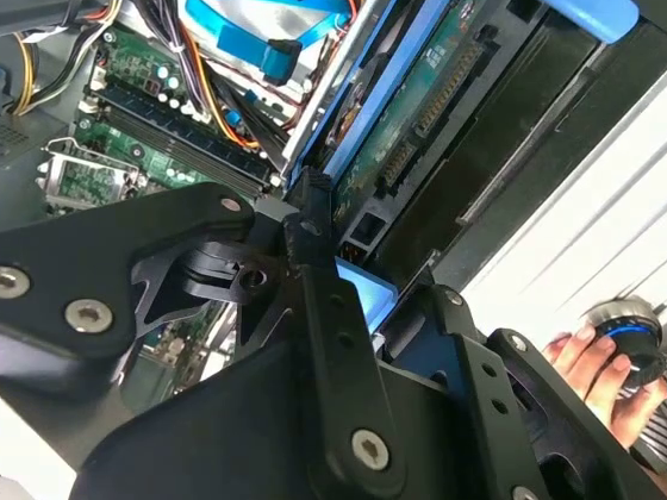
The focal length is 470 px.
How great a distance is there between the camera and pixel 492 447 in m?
0.078

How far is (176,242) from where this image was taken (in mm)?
94

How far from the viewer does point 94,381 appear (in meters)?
0.067

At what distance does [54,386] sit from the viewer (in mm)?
65

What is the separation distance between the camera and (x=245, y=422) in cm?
6.9

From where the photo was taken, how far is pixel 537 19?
0.348 feet

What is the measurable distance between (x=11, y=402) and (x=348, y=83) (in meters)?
0.164

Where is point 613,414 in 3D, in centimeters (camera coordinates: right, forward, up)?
(26.3, 44.5, -15.4)

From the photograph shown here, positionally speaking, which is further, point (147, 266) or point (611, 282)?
point (611, 282)

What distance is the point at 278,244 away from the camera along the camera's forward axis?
0.394 ft

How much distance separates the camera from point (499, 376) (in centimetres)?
9.7

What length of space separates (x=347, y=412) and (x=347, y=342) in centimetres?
1.6

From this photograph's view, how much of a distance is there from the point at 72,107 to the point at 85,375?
14.46 inches

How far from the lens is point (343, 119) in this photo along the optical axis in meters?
0.180

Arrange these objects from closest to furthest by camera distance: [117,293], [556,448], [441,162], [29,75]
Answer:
1. [117,293]
2. [556,448]
3. [441,162]
4. [29,75]

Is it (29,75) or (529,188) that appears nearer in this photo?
(529,188)

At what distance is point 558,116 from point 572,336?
1.045 feet

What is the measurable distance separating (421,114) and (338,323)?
6.3 cm

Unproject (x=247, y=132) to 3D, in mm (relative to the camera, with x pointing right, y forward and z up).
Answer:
(-60, 328, 82)

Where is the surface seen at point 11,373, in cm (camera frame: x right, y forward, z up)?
(-4.5, 6.4, -1.7)

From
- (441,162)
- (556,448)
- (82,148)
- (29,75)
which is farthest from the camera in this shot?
(82,148)

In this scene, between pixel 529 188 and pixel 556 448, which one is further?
pixel 529 188

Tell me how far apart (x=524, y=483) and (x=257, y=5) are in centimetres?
33.3
